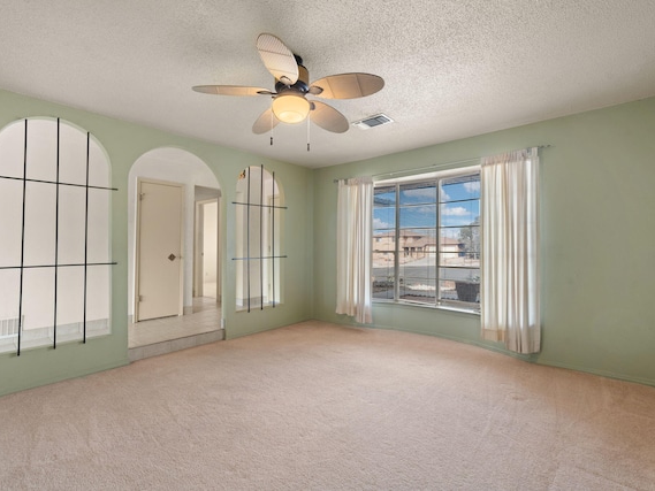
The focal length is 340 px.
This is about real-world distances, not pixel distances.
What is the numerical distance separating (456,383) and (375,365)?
2.64 feet

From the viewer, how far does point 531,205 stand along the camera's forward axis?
357cm

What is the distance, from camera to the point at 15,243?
3814mm

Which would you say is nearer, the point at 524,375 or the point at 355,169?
the point at 524,375

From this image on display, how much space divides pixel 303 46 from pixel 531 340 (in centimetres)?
348

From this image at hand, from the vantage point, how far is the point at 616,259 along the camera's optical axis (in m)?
3.15

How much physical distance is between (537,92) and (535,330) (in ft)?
7.52

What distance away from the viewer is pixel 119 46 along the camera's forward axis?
2.24 m

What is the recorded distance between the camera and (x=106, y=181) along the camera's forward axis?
4.48m

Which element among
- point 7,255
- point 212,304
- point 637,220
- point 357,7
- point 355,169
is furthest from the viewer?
point 212,304

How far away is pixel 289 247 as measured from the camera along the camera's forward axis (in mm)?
5431

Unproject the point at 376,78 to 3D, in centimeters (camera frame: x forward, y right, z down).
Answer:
(197, 29, -96)

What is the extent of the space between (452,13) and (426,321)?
11.8ft

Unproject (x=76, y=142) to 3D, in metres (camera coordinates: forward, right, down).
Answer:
(4.23, -3.13, -1.29)

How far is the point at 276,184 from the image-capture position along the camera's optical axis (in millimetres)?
5656

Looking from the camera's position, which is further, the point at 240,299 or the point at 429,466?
the point at 240,299

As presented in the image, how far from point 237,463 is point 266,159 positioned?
403 centimetres

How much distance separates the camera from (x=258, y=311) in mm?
4897

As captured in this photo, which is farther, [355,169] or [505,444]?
[355,169]

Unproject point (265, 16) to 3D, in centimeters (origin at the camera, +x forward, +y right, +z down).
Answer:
(193, -35, -130)

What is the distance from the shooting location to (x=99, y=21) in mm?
1995

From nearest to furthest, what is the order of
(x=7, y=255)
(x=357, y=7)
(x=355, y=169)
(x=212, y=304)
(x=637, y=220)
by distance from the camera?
(x=357, y=7), (x=637, y=220), (x=7, y=255), (x=355, y=169), (x=212, y=304)

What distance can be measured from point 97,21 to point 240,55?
0.83 meters
